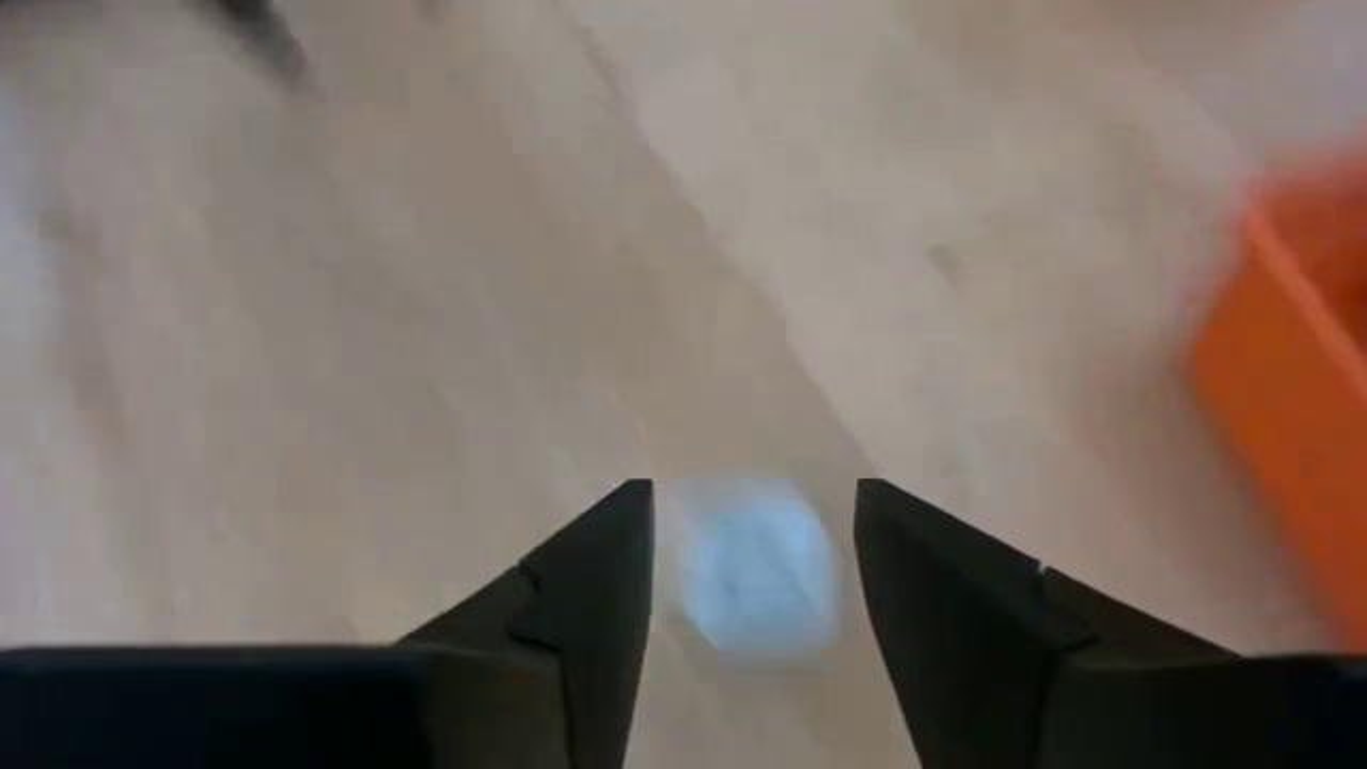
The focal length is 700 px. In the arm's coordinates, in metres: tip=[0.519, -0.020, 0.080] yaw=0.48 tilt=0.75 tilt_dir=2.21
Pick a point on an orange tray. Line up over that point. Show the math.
Orange tray: pixel (1278, 366)
Spot straight below the gripper: (769, 568)
Gap right in the picture ≈ 0.114 m
Gap up in the picture ≈ 0.037 m
Picture right, in the arm's axes = (cos(yaw), sin(yaw)) = (cos(0.48), sin(0.48)) = (0.887, 0.462)
Picture up, in the arm's axes = (-sin(yaw), cos(yaw)) = (-0.462, 0.887)
Move = gap right × picture right + gap up × picture up = 0.114 × (0.887, 0.462) + 0.037 × (-0.462, 0.887) = (0.084, 0.085) m
Goal = tip + move = (0.519, -0.020) + (0.084, 0.085) = (0.603, 0.065) m
Distance to move = √(0.084² + 0.085²) = 0.120 m
Already lined up (within 0.02 m)? 0.120 ≥ 0.02, so no
